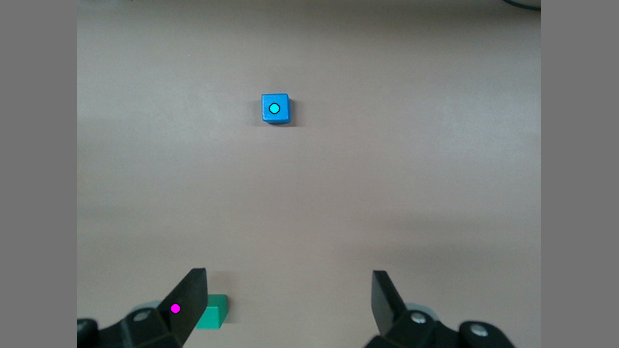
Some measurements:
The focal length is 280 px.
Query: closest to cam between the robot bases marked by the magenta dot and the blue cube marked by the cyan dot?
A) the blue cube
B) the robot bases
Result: B)
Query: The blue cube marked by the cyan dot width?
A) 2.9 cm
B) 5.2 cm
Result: B)
